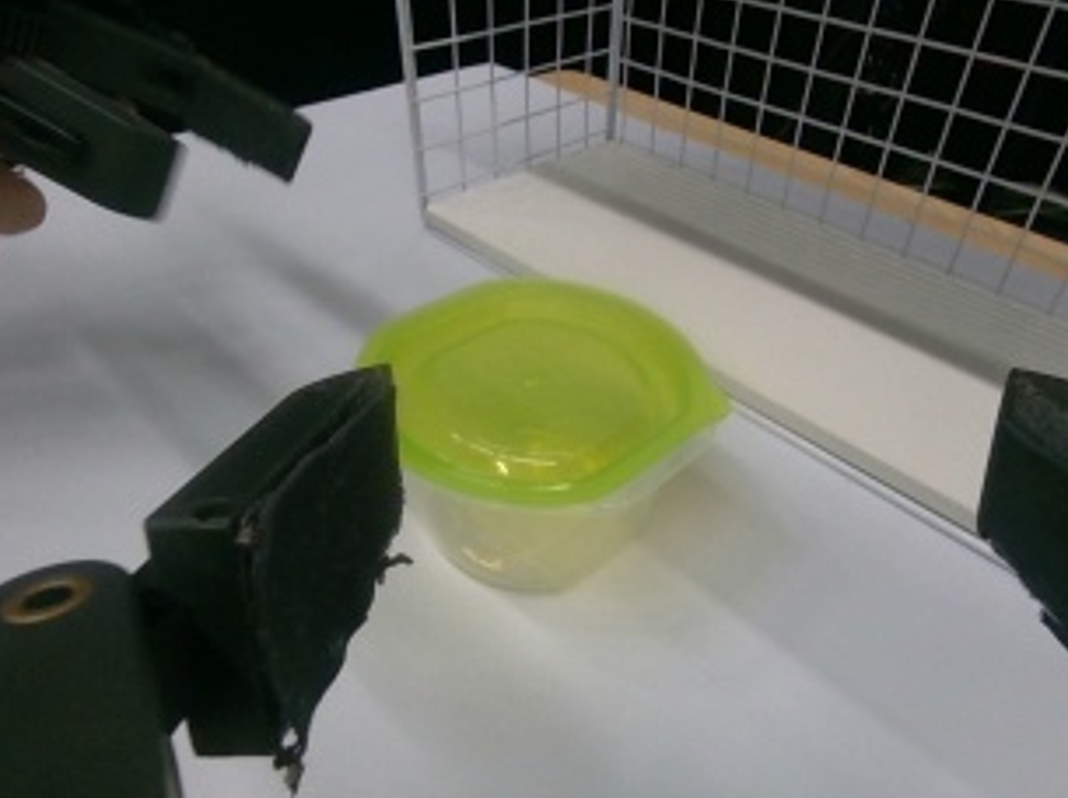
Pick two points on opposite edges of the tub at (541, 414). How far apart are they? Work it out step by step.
Actual span: about 10.3 cm
Edge pixels: (487, 281), (620, 547)
Span in pixels = sqrt((620 - 487)^2 + (547 - 281)^2) = 297 px
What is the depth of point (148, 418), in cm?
29.5
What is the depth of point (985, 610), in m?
0.248
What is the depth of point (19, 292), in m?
0.356
